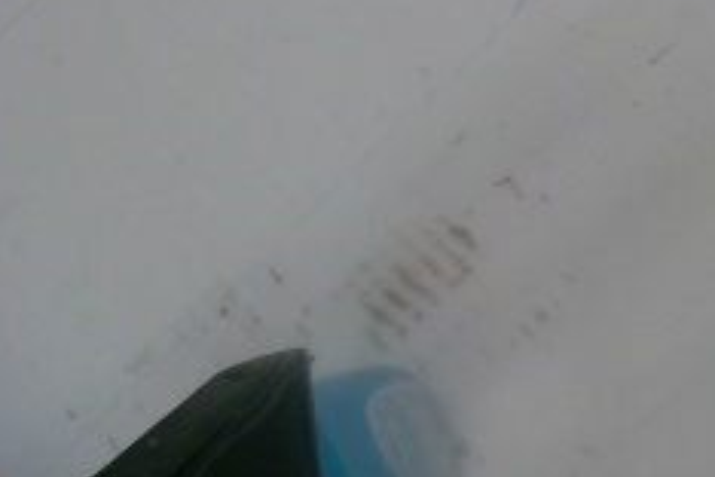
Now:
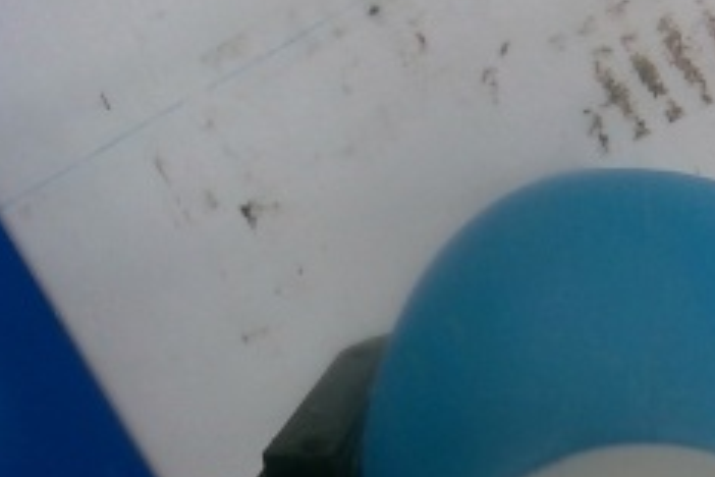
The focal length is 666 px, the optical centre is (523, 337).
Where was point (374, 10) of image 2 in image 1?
[224, 311]
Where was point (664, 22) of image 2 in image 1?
[395, 266]
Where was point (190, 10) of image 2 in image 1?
[114, 343]
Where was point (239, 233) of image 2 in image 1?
hidden
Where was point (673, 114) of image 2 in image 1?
[418, 317]
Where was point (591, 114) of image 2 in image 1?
[368, 331]
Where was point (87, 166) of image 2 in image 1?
[65, 457]
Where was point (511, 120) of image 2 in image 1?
[322, 350]
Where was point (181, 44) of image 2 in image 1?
[112, 365]
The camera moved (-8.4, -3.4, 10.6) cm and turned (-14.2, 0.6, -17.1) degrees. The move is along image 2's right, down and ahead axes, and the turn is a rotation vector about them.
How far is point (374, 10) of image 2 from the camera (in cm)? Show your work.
Match in image 1: (224, 311)
Lens distortion: small
With the camera's turn undone = (224, 311) rotated by (14.2, -0.6, 17.1) degrees = (245, 47)
Parallax in x = 245 − 374 = -129 px
Pixels from centre = 245 − 523 = -278 px
Depth = (focal length × move right − pixels from centre × move ahead) ÷ parallax = (666 × (-8.4) − (-278) × 10.6) ÷ (-129) = (-5594.4 − (-2946.8)) ÷ (-129) = -2647.6 ÷ (-129) = 20.5 cm
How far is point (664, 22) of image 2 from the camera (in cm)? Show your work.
Match in image 1: (395, 266)
Lens distortion: small
With the camera's turn undone = (395, 266) rotated by (14.2, -0.6, 17.1) degrees = (433, 54)
Parallax in x = 433 − 664 = -231 px
Pixels from centre = 433 − 523 = -90 px
Depth = (focal length × move right − pixels from centre × move ahead) ÷ parallax = (666 × (-8.4) − (-90) × 10.6) ÷ (-231) = (-5594.4 − (-954)) ÷ (-231) = -4640.4 ÷ (-231) = 20.1 cm
